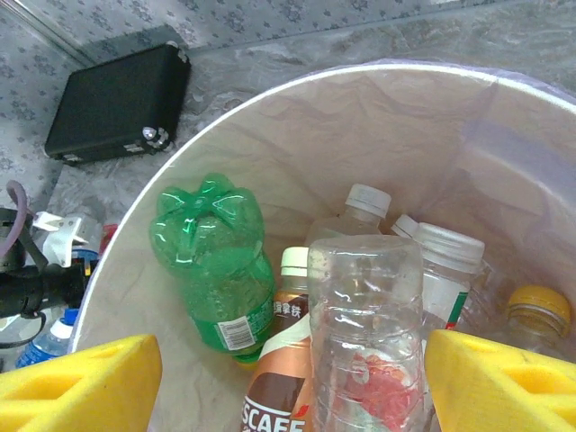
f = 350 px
between the brown coffee bottle at column 278, row 396 and the bin at column 297, row 117, the one farther from the fingertips is the bin.
Going from the green bottle at column 215, row 261 to the brown coffee bottle at column 278, row 396 in camera left/right, up/down and forward/back terms: 33 millimeters right, 71 millimeters down and 0 millimeters back.
